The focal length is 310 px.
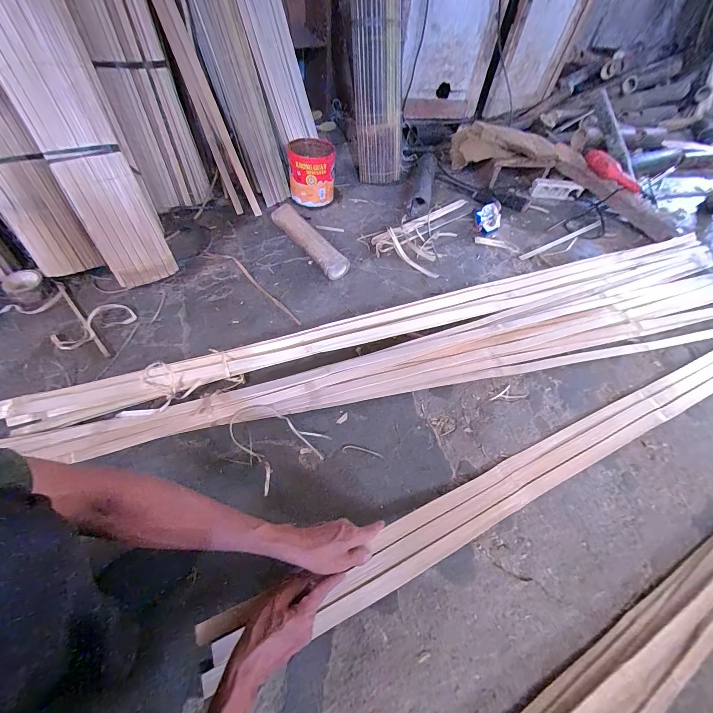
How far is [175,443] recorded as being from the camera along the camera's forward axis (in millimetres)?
562

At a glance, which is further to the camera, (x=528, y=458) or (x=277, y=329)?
(x=277, y=329)

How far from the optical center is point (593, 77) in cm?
170.4

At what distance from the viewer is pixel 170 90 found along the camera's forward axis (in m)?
0.949

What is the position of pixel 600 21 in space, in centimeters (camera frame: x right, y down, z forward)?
(140.3, -192.8, 179.1)

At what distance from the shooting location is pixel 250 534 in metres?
0.390

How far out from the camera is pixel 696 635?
1.471 feet

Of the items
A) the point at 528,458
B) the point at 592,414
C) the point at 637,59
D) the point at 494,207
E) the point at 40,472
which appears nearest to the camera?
the point at 40,472

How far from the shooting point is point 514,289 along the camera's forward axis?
2.882 ft

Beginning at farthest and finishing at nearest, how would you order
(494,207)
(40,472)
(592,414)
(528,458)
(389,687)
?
(494,207), (592,414), (528,458), (389,687), (40,472)

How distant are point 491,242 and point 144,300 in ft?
3.407

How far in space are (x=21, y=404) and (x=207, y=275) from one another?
0.458 m

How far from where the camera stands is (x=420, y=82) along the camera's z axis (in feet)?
4.101

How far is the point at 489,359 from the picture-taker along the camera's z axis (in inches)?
29.32

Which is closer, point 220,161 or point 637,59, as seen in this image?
point 220,161

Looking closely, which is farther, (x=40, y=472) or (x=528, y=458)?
(x=528, y=458)

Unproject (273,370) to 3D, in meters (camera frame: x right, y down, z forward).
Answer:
(-0.180, 0.029, 0.676)

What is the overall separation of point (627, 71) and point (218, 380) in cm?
263.7

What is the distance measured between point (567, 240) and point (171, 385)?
1.262m

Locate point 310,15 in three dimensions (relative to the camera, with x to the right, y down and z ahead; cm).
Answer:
(-15.9, -119.4, 108.7)

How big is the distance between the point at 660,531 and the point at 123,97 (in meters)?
1.639

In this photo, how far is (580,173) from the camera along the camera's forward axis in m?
1.201

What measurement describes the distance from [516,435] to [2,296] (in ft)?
3.945
